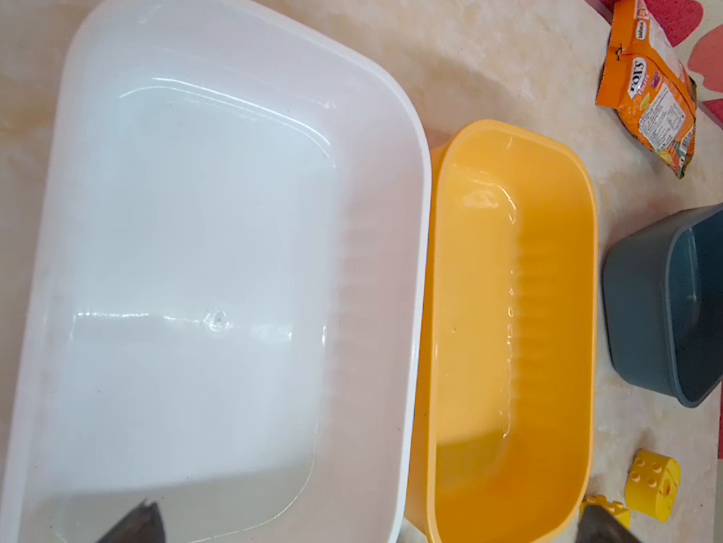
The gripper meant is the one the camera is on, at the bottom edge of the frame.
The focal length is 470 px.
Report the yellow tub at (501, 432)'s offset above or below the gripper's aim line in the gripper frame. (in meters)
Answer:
down by 0.19m
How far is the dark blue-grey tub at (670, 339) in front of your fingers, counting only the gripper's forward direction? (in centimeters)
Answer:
29cm
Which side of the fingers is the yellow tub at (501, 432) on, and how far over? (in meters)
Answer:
right by 0.11m
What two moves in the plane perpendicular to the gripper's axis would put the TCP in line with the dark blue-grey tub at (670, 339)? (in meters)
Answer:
right by 0.28m, down by 0.17m
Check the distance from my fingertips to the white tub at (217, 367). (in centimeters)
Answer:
17cm
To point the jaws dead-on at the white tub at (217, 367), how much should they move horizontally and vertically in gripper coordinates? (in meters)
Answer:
left by 0.08m, down by 0.07m
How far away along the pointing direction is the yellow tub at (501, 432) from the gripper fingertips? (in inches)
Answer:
8in
